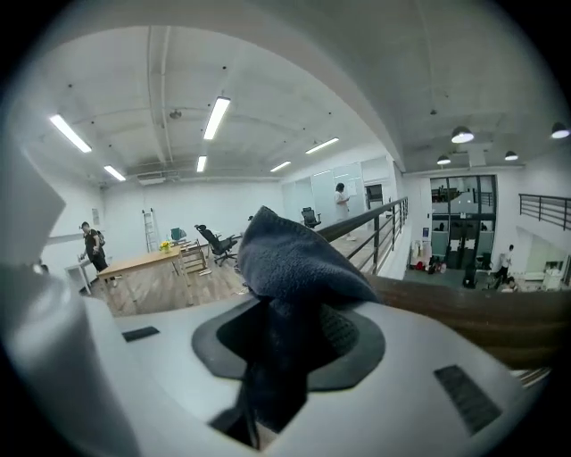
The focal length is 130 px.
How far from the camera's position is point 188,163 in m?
4.643

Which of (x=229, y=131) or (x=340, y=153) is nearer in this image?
(x=229, y=131)

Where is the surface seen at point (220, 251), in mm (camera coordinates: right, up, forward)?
(-1580, -673, 3032)

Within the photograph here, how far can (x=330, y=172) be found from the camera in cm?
519.8

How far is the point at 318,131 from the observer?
4.399 metres

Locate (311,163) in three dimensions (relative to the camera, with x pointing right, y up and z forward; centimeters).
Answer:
(117.2, 274.9, 587.1)

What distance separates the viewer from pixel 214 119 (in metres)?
1.828

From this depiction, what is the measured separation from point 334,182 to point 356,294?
5.656 metres

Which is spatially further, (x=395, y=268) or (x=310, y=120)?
(x=310, y=120)

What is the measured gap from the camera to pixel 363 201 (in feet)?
14.411

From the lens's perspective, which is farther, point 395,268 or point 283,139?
point 283,139

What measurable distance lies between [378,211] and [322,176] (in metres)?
4.719

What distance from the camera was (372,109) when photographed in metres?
1.174

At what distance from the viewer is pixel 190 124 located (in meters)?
2.649

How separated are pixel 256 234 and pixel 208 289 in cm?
258.8

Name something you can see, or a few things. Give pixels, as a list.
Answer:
- cloth (293, 267)

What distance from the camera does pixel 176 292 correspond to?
1945mm

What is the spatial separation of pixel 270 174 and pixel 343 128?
13.894 ft
